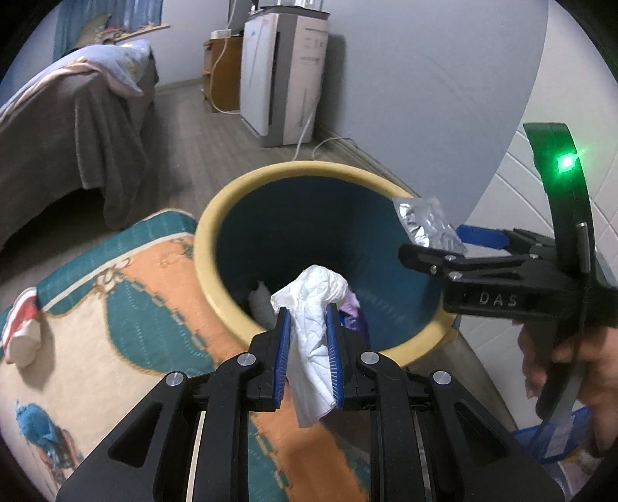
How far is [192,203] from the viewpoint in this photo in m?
0.613

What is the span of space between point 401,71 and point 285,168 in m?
0.581

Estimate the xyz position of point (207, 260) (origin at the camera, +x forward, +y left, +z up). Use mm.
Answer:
(172, 79, -4)

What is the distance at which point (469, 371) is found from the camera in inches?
15.16

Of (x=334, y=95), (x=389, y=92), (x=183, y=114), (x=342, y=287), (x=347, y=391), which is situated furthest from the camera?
(x=183, y=114)

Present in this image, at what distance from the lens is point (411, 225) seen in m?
0.165

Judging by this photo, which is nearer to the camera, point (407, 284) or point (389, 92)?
point (407, 284)

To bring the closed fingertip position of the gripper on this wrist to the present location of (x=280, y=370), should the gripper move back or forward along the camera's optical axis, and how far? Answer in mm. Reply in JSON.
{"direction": "back", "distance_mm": 58}

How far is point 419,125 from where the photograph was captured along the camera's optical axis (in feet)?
1.811

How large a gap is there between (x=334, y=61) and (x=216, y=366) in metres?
1.036

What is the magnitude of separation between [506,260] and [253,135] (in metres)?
1.084

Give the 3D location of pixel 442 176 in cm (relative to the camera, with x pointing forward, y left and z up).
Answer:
(55.5, -36.4, 21.5)

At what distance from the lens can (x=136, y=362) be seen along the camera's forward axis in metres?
0.134

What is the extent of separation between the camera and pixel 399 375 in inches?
2.53

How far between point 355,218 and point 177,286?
0.248 metres

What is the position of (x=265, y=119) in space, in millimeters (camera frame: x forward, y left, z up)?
(803, 170, 525)

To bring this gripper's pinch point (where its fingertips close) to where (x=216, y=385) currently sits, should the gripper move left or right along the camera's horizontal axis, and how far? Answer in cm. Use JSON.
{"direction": "left", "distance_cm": 2.7}

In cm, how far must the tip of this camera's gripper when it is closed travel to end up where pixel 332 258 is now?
26.6

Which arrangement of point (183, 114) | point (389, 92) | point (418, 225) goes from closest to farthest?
point (418, 225) → point (389, 92) → point (183, 114)

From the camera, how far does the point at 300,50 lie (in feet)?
2.031

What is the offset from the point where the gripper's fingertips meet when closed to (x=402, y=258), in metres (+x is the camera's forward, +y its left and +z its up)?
(0.030, -0.067, 0.032)

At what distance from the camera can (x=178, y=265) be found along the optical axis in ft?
0.642

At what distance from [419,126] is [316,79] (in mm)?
468

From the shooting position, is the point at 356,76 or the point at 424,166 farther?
the point at 356,76

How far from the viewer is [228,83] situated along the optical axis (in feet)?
3.529

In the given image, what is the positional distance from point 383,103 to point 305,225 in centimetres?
58.5

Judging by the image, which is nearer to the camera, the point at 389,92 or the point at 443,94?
the point at 443,94
